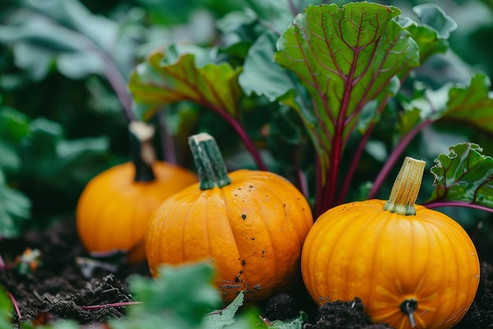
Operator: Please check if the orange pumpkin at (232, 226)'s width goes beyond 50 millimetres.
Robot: Yes.
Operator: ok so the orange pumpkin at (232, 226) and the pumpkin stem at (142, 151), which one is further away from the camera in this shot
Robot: The pumpkin stem.
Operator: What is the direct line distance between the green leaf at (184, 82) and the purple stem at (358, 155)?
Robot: Approx. 190 millimetres.
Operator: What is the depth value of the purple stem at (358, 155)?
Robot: Approx. 853 millimetres.
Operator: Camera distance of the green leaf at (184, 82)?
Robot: Approx. 860 millimetres.
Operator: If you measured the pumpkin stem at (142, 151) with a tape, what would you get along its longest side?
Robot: Approx. 66 millimetres.
